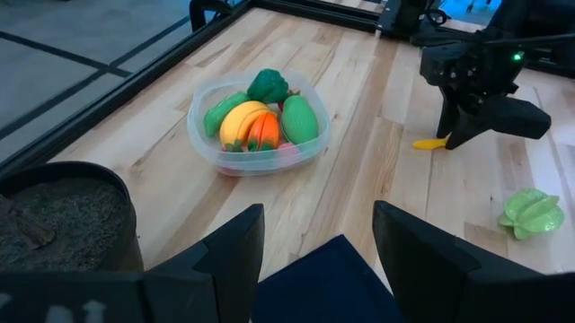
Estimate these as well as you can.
<question>After a 40 centimetres push forward along its pointing axis, is the end effector still shy of the container @ (256, 162)? (Y/N)</question>
<answer>N</answer>
<question>how far till the fingertips are even with the yellow banana @ (243, 116)
Give it in centimetres. A rough figure will do. Say it as you would aloud.</question>
<answer>twenty-eight centimetres</answer>
<question>Identify whether the container @ (256, 162) is left or right of the gripper in the image.</question>
<answer>left</answer>
